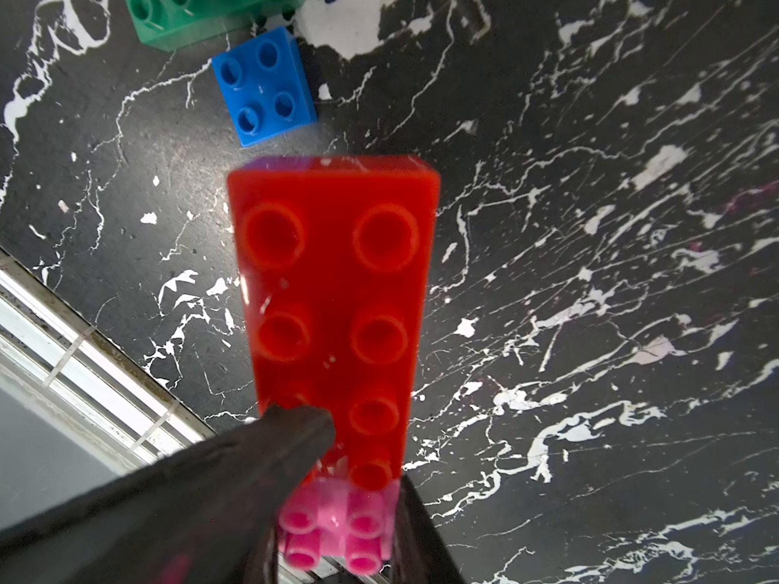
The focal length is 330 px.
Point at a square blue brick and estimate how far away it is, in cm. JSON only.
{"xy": [259, 73], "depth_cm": 12.9}
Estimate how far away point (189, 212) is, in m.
0.18
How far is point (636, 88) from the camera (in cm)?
13.4
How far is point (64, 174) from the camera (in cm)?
17.4
